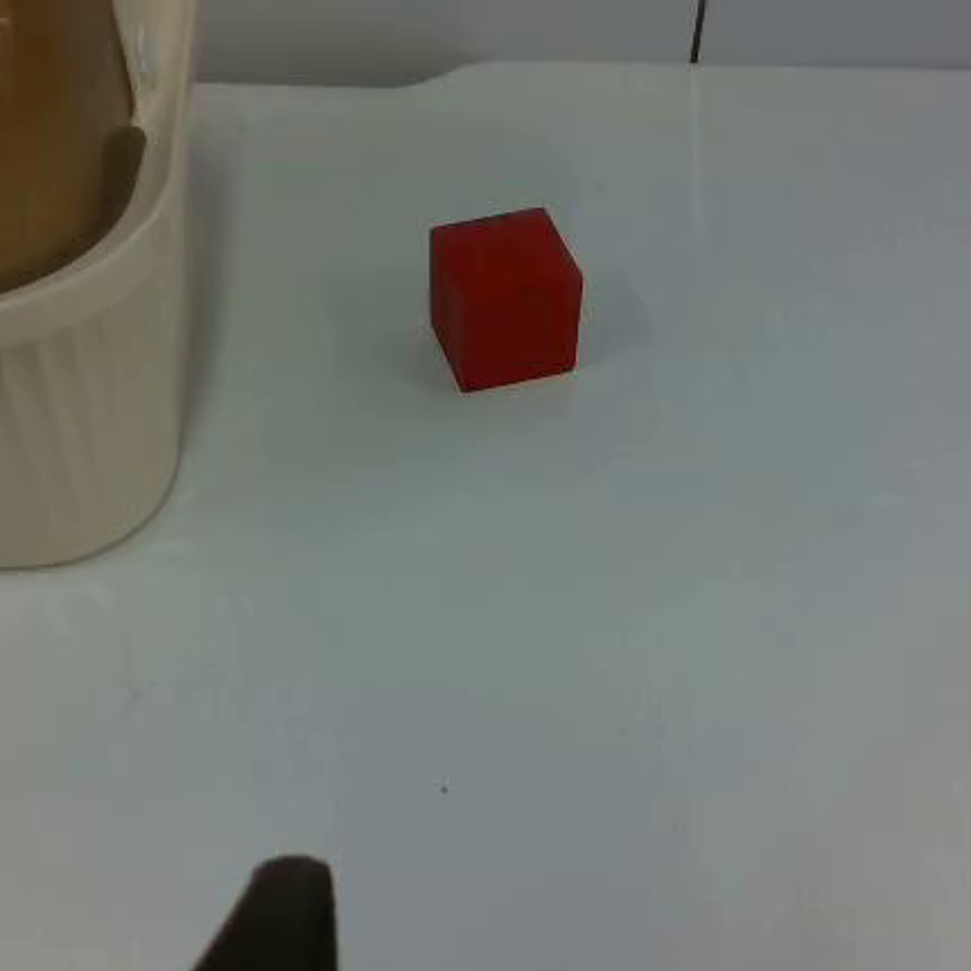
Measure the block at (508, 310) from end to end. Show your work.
Physical size ≈ 6.7 cm
Edge pixels: (491, 217), (523, 383)
Size in pixels = √((523 − 491)² + (383 − 217)²) = 169 px
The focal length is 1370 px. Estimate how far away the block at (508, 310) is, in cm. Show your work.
Depth = focal length × physical size ÷ size in pixels = 1370 × 6.7 ÷ 169 = 54.3 cm
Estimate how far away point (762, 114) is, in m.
0.69
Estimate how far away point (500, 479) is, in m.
0.52
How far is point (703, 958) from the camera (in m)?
0.40
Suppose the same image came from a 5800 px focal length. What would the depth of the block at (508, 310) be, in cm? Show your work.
Depth = focal length × physical size ÷ size in pixels = 5800 × 6.7 ÷ 169 = 229.9 cm
